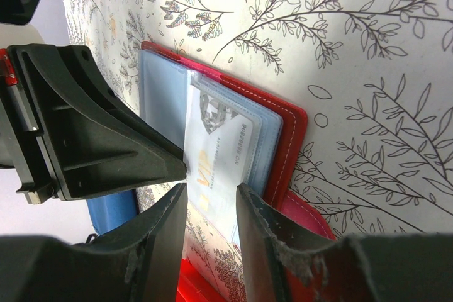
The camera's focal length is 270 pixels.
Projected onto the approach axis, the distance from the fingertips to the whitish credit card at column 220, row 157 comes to 2.0cm.
